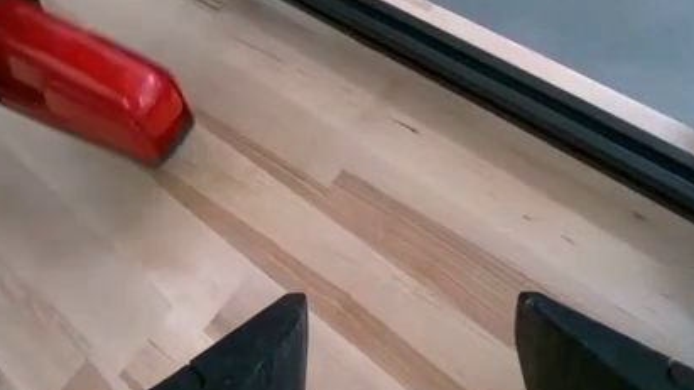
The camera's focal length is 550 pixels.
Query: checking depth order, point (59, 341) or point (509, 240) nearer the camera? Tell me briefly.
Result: Point (509, 240) is closer to the camera.
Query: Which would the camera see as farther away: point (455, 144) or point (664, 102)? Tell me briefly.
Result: Point (664, 102) is the farther one.
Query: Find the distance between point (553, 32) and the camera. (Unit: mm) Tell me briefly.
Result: It's roughly 1294mm from the lens.
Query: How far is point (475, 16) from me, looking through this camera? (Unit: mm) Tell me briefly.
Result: About 1355mm from the camera.
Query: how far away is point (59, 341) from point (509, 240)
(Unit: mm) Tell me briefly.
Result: About 251mm apart.
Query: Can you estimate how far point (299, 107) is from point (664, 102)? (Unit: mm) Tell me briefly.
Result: About 1111mm apart.
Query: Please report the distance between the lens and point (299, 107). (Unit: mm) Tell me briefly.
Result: Roughly 325mm from the viewpoint.
